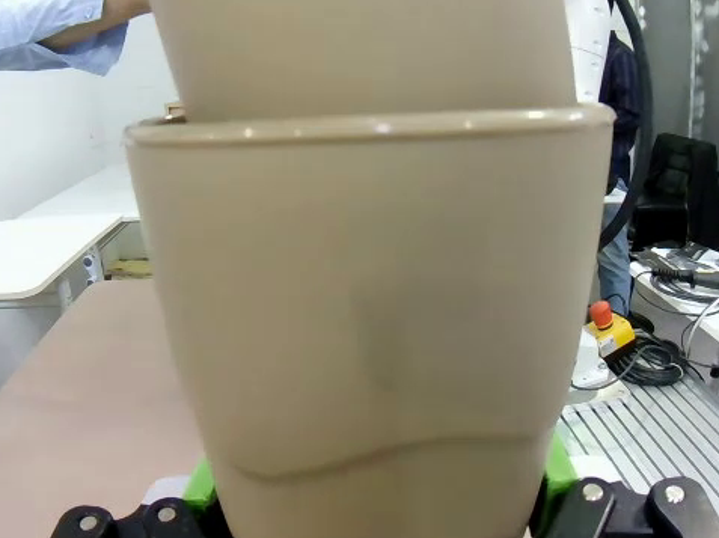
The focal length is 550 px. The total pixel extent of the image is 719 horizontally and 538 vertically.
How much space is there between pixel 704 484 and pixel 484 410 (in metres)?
0.746

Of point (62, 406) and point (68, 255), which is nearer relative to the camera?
point (62, 406)

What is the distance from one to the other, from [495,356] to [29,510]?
1.683 feet

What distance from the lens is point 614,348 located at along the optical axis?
0.903m

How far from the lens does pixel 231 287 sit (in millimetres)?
73

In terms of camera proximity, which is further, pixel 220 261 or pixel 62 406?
pixel 62 406

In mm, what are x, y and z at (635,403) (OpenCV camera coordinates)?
(460, 222, 813)

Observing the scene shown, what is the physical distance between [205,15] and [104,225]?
57.01 inches

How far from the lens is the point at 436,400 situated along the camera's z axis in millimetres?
78

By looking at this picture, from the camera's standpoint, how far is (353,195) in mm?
66

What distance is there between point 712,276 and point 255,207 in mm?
1170

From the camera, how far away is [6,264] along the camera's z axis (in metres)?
1.070

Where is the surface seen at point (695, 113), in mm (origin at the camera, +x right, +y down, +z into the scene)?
(2191, -982, 2982)

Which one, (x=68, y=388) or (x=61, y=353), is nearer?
(x=68, y=388)

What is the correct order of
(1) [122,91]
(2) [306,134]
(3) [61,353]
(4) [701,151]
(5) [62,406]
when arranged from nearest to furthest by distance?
(2) [306,134] → (5) [62,406] → (3) [61,353] → (4) [701,151] → (1) [122,91]

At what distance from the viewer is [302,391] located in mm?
77

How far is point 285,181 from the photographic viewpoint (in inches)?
2.58

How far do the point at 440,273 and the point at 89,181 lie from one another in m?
2.735

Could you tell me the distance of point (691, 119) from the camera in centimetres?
303.2

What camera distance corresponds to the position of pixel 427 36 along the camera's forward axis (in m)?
0.067

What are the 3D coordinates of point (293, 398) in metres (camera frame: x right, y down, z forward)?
(-0.010, 0.019, 0.078)

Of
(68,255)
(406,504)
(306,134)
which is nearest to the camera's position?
(306,134)
